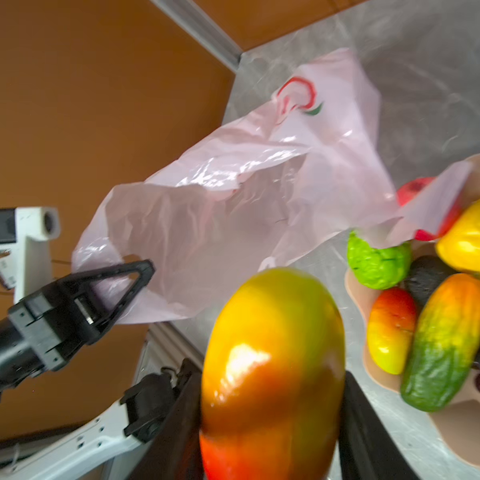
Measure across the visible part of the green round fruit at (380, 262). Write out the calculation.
Actual size ≈ 6.1 cm
Endpoints: (347, 256), (408, 268)
Size in pixels = √((408 − 347)² + (268 − 256)²) = 62 px
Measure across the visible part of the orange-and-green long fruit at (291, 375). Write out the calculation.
Actual size ≈ 4.1 cm
Endpoints: (203, 372), (344, 377)
Size in pixels = √((344 − 203)² + (377 − 372)²) = 141 px
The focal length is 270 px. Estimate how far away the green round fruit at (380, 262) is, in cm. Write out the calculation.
Depth = focal length × actual size / size in pixels = 270 × 6.1 / 62 = 26.6 cm
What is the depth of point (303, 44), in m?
0.583
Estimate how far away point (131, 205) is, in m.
0.339
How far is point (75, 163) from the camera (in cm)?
58.4
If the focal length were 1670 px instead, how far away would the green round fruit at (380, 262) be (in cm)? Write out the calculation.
Depth = focal length × actual size / size in pixels = 1670 × 6.1 / 62 = 164.3 cm
